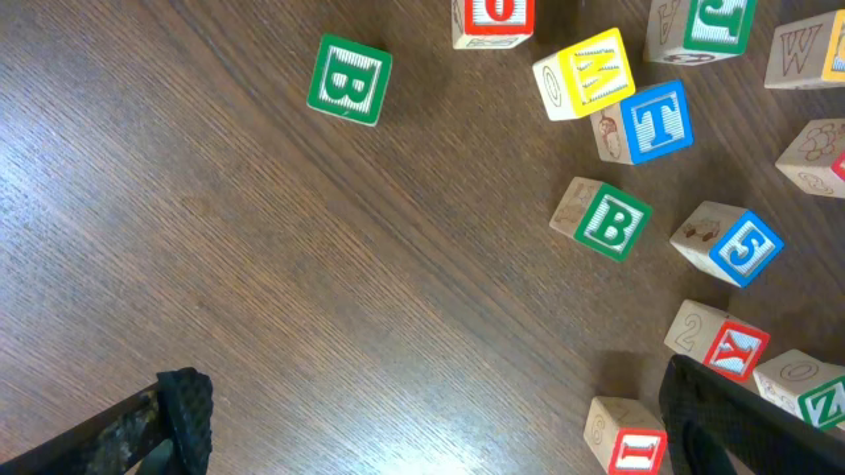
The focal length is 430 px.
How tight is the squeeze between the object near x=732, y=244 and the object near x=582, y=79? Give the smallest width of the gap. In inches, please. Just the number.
3.3
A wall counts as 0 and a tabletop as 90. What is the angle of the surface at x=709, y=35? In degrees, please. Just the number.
89
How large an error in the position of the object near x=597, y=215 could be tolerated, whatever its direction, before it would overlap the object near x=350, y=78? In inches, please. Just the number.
4.0
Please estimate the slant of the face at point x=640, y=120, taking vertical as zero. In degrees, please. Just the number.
89
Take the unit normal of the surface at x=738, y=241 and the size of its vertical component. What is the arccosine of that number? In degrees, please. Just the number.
3
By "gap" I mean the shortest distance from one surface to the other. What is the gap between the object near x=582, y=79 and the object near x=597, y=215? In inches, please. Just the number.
1.2
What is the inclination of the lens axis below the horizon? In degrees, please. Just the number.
76
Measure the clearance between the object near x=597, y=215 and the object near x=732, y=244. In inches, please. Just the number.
1.5
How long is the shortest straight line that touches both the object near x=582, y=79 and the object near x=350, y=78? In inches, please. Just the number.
2.7
